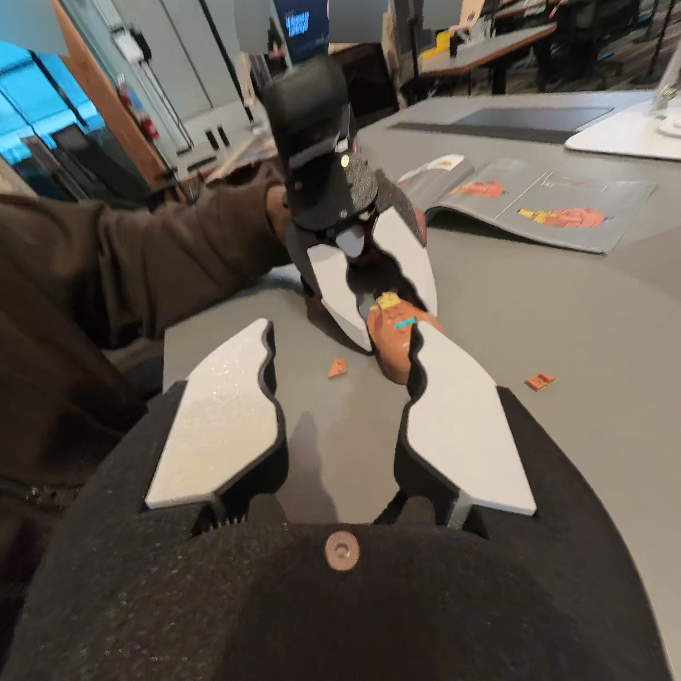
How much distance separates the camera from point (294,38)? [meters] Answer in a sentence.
The camera sees point (294,38) at a depth of 3.538 m.
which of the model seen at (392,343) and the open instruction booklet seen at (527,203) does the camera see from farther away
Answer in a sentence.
Comparing the open instruction booklet seen at (527,203) and the model seen at (392,343), the more distant object is the open instruction booklet.
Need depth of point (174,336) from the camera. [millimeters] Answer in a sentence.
The distance from the camera to point (174,336) is 346 mm.
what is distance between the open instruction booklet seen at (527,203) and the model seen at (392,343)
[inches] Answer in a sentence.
Going straight from the open instruction booklet seen at (527,203) to the model seen at (392,343) covers 9.3 in.
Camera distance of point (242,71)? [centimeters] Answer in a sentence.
Along the camera's viewing axis, point (242,71) is 230.8 cm out.
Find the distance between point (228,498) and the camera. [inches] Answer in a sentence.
In this image, the depth of point (228,498) is roughly 2.5 in.
